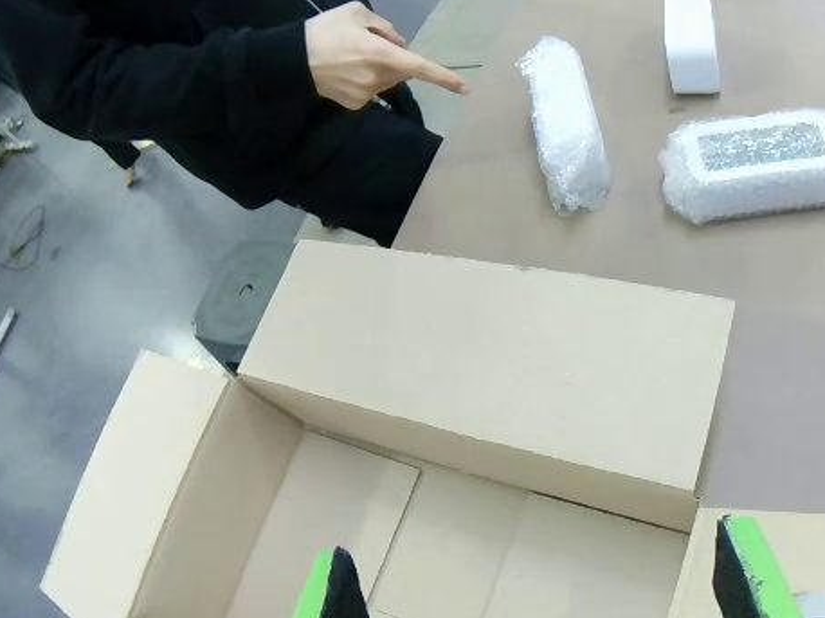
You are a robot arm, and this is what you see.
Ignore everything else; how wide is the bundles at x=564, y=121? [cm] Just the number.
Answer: 5.5
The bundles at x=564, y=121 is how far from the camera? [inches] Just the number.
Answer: 20.6
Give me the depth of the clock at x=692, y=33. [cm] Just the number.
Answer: 54.6
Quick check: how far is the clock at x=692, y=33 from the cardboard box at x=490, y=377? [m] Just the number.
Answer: 0.398
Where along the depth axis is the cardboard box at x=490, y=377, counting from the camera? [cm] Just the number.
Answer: 40.4
